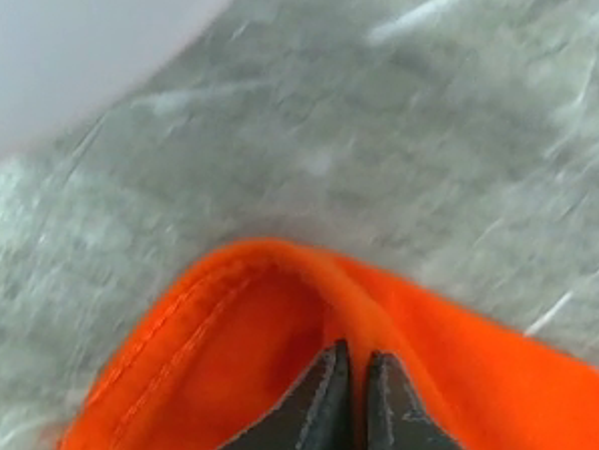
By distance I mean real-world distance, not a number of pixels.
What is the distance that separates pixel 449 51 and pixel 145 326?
8.4 centimetres

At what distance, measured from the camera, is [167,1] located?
149mm

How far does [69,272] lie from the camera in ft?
0.522

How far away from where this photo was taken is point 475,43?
0.162 meters

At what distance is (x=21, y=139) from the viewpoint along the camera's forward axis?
0.494 ft

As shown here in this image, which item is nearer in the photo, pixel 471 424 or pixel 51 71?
pixel 51 71

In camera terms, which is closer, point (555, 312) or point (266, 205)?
point (266, 205)

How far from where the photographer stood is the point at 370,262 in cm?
17.1

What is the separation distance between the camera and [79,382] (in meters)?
0.165

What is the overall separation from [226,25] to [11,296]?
2.61 inches

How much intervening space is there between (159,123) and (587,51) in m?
0.092

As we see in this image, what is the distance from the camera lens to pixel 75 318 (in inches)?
6.36

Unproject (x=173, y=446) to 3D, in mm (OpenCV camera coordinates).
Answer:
(-26, 47, 167)

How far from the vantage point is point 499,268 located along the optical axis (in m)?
0.178

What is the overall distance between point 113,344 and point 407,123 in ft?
0.248

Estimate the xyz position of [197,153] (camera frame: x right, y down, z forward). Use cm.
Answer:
(-1.9, -1.4, 15.8)

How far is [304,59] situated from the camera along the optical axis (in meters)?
0.156

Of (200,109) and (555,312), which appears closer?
(200,109)

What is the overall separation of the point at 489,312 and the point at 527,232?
0.069 feet

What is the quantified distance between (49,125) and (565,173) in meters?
0.109

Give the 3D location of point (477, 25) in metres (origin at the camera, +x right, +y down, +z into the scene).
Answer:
(0.037, -0.041, 0.161)
